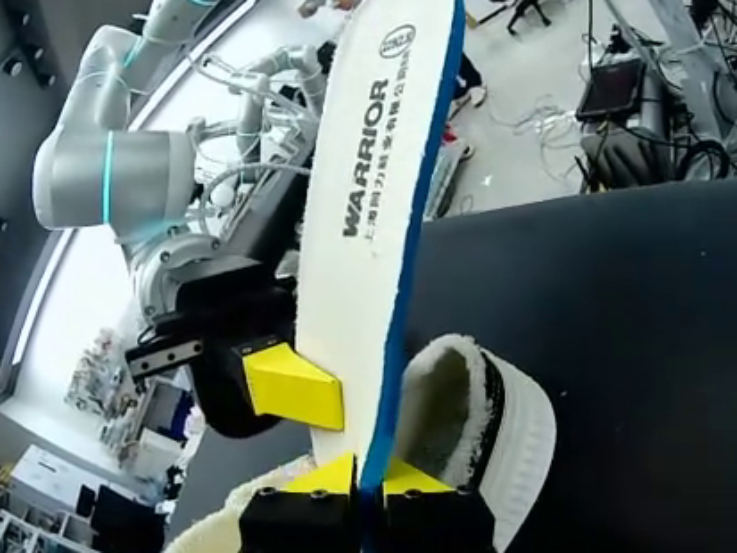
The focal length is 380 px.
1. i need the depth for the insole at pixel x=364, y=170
about 4.4 in
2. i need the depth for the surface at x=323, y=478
about 3.6 in
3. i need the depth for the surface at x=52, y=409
about 132.2 in
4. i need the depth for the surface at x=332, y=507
about 3.0 in
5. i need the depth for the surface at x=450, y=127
about 94.0 in
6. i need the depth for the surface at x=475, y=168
about 74.3 in
